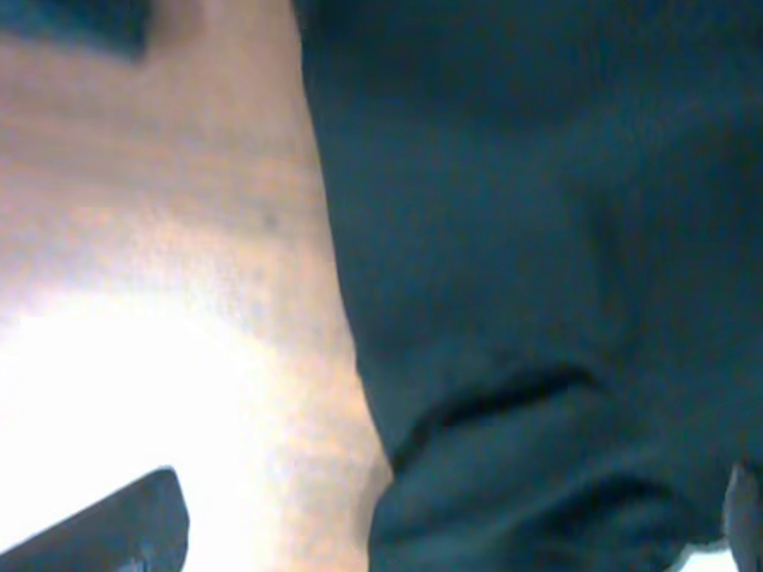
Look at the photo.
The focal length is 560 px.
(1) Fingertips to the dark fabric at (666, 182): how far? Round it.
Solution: Roughly 17 centimeters.
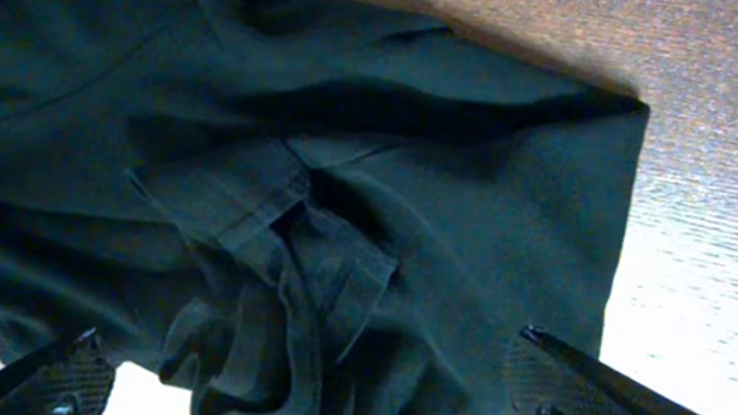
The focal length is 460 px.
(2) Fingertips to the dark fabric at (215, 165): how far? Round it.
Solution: Roughly 10 centimeters.
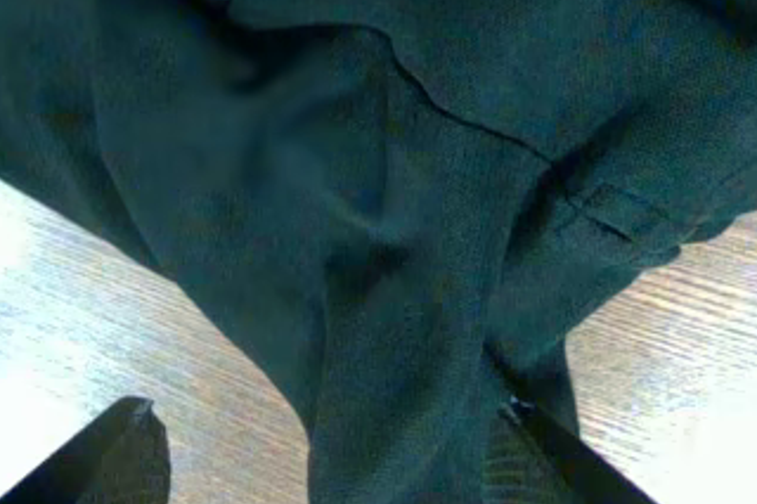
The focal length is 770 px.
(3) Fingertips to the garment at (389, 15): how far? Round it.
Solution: Roughly 13 centimeters.
